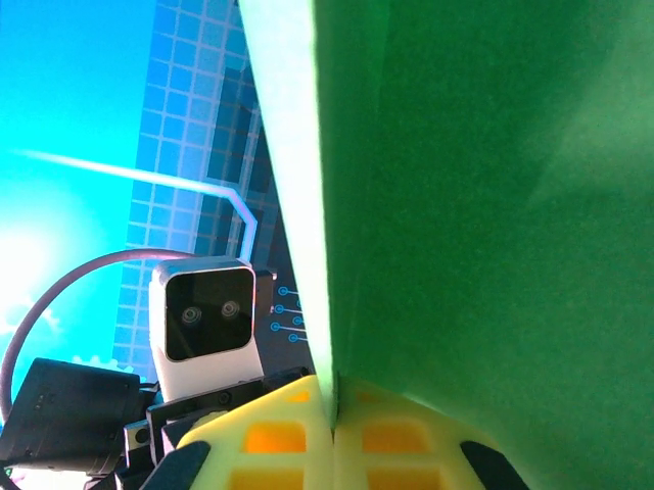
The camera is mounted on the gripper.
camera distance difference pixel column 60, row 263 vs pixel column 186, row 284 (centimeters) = 42
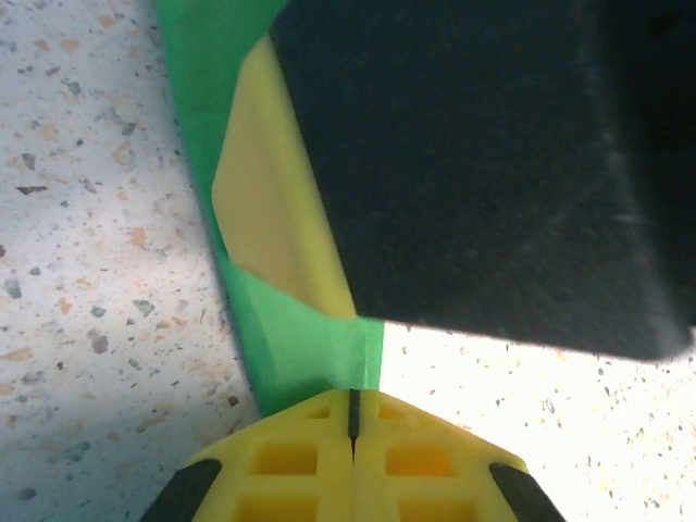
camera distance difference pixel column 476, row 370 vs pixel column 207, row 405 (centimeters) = 3
